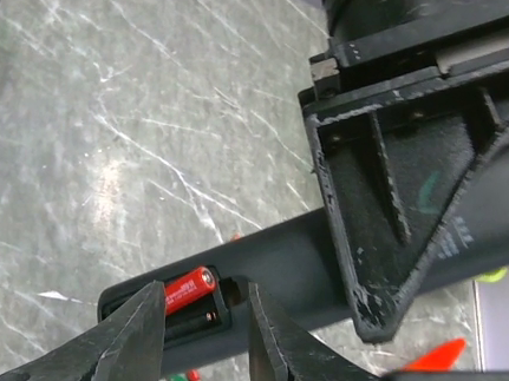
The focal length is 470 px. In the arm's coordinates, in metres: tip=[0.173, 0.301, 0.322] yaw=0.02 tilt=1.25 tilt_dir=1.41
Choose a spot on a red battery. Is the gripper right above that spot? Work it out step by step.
Red battery: at (186, 290)
Where the gripper would land: (55, 359)
Gap right in the image: about 0.009 m
Gap up in the image: about 0.010 m
Image right, in the arm's axes = (cos(yaw), sin(yaw)) = (cos(0.02), sin(0.02)) = (1.000, 0.020)
Image up, in the arm's axes = (-sin(yaw), cos(yaw)) = (-0.020, 1.000)
Move = gap right * image right + gap up * image up = 0.009 * (1.000, 0.020) + 0.010 * (-0.020, 1.000) = (0.009, 0.010) m
Target = tip + move = (0.173, 0.301) + (0.009, 0.010) = (0.182, 0.311) m
Length of the move = sqrt(0.009^2 + 0.010^2) = 0.013 m
Lined up (within 0.02 m)? 0.013 < 0.02, so yes
